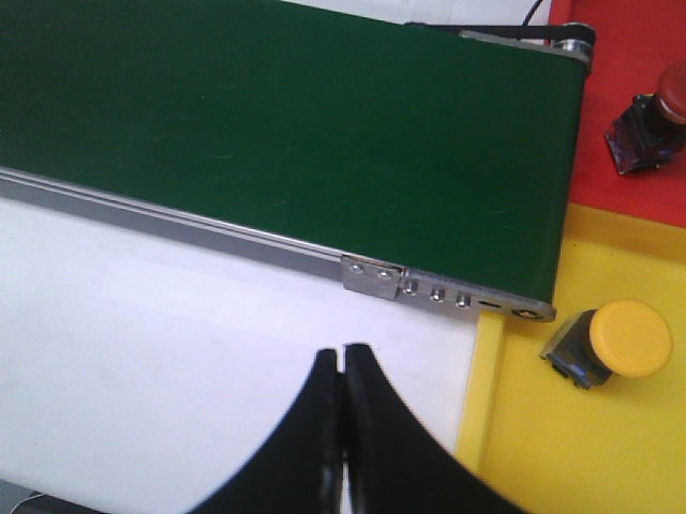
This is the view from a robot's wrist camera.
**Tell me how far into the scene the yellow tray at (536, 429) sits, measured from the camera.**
It's roughly 31.2 cm from the lens.

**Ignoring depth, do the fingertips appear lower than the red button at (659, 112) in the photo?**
Yes.

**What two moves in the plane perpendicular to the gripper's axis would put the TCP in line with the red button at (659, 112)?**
It's 18.3 cm right and 3.4 cm up.

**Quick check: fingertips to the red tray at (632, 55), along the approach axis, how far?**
32.4 cm or so.

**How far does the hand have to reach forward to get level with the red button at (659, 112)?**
About 22.3 cm, forward only.

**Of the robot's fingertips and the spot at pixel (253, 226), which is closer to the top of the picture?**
The spot at pixel (253, 226) is nearer the top of the picture than the robot's fingertips.

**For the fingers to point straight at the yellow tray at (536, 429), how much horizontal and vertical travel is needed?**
That's 11.1 cm right and 14.1 cm down.

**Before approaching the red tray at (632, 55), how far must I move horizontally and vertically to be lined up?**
About 21.3 cm right and 6.4 cm up.

